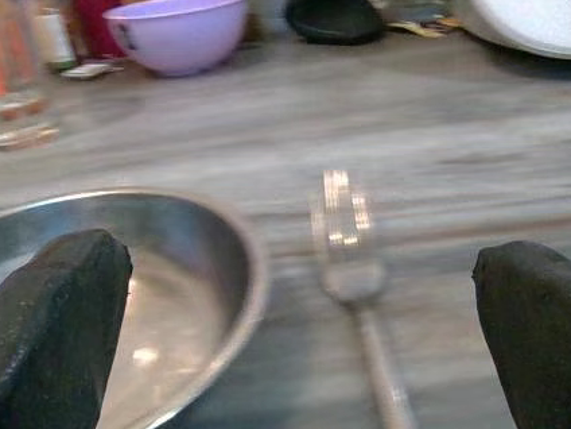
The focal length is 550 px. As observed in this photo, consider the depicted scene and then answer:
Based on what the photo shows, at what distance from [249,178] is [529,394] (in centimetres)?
23.6

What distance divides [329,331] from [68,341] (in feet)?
0.40

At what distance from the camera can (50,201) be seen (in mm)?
228

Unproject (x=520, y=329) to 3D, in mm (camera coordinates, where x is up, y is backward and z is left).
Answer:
(-18, -86, -37)

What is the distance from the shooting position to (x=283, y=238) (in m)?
0.24

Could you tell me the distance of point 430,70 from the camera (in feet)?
1.51

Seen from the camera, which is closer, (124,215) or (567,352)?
(567,352)

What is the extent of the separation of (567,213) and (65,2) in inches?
22.92

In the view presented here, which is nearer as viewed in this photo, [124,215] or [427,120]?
[124,215]

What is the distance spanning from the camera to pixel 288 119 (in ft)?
1.30

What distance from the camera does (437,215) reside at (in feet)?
0.81

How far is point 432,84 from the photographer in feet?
1.40

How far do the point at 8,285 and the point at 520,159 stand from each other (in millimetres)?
269

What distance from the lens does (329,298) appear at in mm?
197

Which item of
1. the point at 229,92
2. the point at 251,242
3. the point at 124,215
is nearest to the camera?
the point at 251,242

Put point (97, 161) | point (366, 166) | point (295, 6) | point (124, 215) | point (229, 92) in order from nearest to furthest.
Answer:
1. point (124, 215)
2. point (366, 166)
3. point (97, 161)
4. point (229, 92)
5. point (295, 6)

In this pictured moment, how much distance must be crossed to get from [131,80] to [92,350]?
1.720 feet

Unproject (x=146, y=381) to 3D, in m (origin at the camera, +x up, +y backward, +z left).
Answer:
(-0.052, -0.166, 0.043)

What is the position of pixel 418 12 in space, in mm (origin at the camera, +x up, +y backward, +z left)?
(221, -619, -146)

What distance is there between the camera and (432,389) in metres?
0.15

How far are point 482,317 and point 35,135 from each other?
0.39m

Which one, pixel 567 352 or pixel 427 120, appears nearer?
pixel 567 352

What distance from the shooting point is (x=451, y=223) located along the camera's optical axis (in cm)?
23.8
